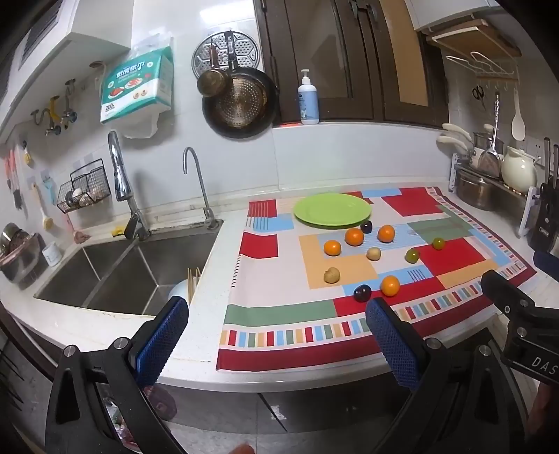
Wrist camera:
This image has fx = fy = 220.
In the real scene, point x=446, y=290 and point x=120, y=160 are separated by 73.0 cm, point to point.
The photo places point x=267, y=231 at a depth of 54.6 cm.
Out of point x=356, y=273 and point x=210, y=109, the one further from the camera is point x=210, y=109.
The distance from the camera to point x=120, y=160 is 38.5 cm.
Seen from the camera, point x=446, y=290 lies at a depth of 28.1 cm.
